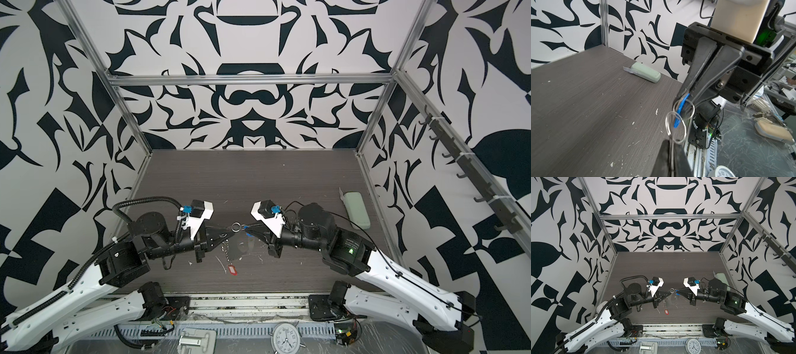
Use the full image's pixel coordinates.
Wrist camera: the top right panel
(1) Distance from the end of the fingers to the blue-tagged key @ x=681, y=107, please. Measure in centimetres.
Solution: 3.2 cm
